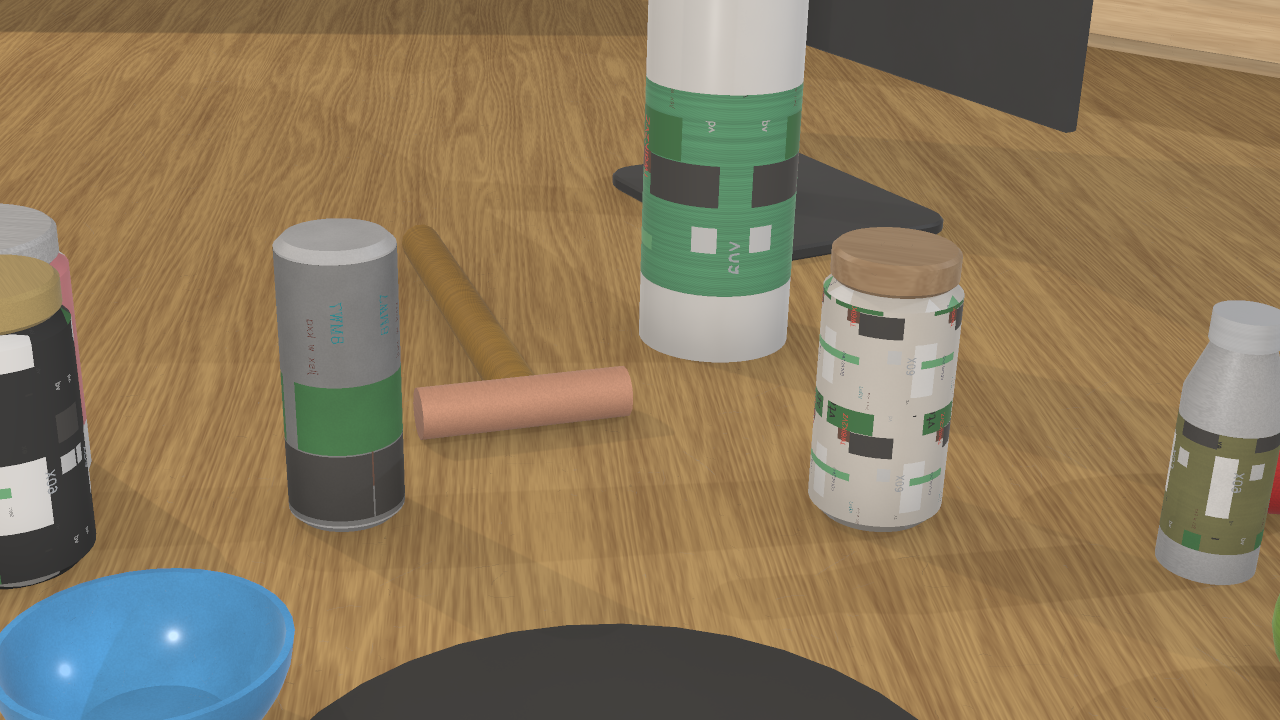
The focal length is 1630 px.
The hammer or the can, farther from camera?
Of the two, the hammer and the can, the farther is the hammer.
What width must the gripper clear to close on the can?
The can has a width of 5.1 cm.
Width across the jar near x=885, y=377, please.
Side to side, the width of the jar near x=885, y=377 is about 6.0 cm.
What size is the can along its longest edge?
Lengthwise, the can comes in at around 14.0 cm.
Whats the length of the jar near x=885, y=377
In real life, the jar near x=885, y=377 is about 13.8 cm long.
